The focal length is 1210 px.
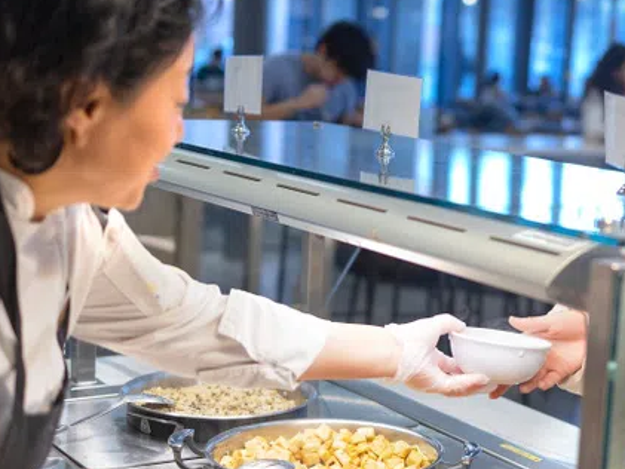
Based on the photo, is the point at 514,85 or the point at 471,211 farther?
the point at 514,85

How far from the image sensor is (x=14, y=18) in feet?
3.40

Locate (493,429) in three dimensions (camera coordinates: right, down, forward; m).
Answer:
(0.29, 0.32, 1.94)

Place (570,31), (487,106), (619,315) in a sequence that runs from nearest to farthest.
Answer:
(619,315)
(487,106)
(570,31)

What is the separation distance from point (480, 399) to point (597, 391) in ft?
3.73

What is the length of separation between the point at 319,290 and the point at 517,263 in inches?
45.7

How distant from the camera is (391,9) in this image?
12309 millimetres

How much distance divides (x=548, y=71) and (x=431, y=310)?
946 centimetres

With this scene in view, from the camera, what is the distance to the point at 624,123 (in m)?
1.29

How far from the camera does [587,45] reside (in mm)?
13102

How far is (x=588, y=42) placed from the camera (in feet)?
42.9

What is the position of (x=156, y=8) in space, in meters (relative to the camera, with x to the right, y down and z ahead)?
(-0.13, -0.20, 1.06)

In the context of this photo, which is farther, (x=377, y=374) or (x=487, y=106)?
(x=487, y=106)

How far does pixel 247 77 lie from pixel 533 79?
459 inches

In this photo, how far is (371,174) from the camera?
1427 mm

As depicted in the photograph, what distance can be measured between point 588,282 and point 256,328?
0.53m

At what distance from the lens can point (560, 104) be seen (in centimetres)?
1245

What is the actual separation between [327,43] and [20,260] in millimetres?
4251

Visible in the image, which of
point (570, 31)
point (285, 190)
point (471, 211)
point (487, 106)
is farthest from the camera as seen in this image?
point (570, 31)

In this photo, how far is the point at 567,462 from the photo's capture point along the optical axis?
1.76 meters

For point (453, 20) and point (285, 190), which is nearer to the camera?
point (285, 190)

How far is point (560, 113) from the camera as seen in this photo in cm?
1087

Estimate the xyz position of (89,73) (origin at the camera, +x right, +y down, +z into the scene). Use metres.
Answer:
(-0.18, -0.13, 1.03)
